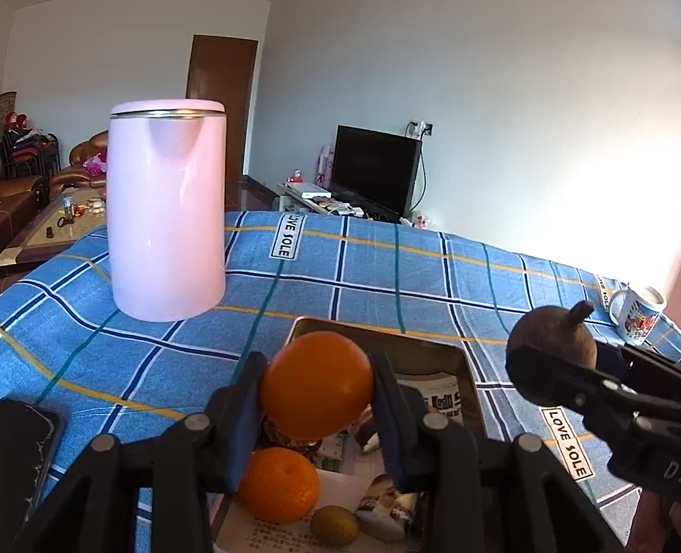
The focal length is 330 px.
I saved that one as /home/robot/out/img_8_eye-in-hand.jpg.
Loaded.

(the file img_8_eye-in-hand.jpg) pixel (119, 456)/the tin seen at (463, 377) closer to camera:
Pixel (119, 456)
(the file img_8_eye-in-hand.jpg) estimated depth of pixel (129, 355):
0.23 metres
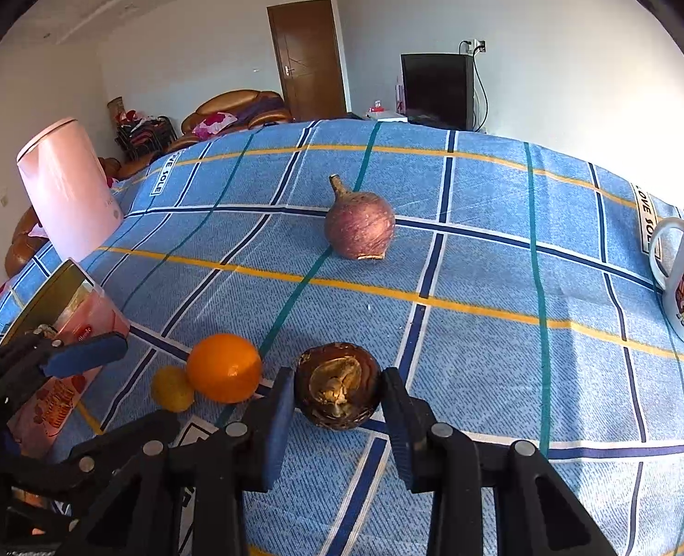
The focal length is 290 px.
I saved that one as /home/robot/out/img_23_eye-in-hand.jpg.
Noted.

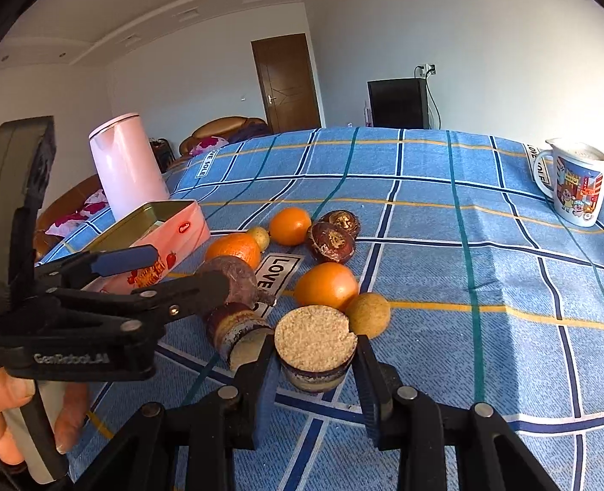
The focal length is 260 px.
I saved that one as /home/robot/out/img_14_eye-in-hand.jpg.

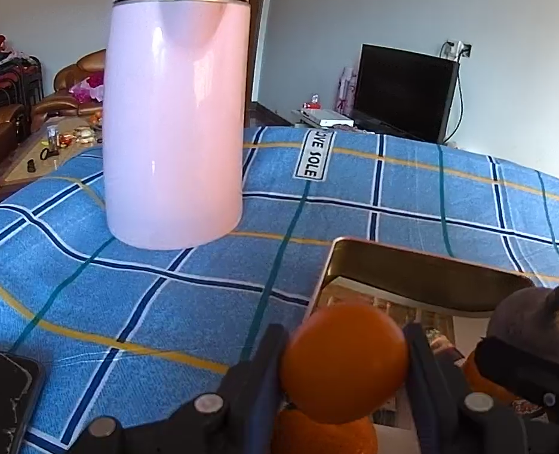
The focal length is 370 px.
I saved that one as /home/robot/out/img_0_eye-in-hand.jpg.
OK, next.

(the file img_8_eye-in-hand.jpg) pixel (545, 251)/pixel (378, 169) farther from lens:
Pixel (378, 169)
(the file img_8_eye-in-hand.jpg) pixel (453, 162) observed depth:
1.57 metres
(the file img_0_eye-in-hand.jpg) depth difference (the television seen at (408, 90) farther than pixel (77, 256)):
1.41 metres
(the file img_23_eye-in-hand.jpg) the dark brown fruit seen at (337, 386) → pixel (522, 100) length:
1.43 metres
